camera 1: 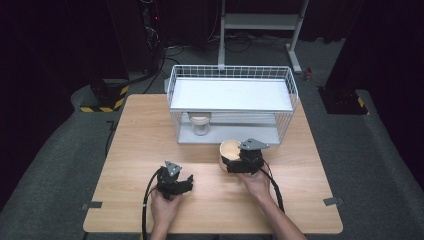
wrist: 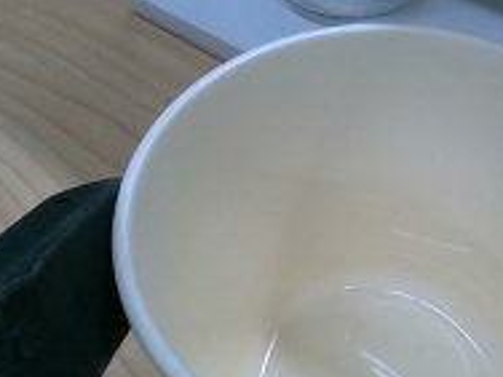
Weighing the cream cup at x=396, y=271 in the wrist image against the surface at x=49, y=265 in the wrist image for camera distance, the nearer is the surface at x=49, y=265 in the wrist image.
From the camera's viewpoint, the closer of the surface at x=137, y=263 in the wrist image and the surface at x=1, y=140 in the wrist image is the surface at x=137, y=263 in the wrist image.
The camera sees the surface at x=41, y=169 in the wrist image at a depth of 228 mm.
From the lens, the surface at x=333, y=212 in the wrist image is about 139 mm away.
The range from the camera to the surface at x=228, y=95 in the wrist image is 103 mm.
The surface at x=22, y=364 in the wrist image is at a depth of 70 mm.
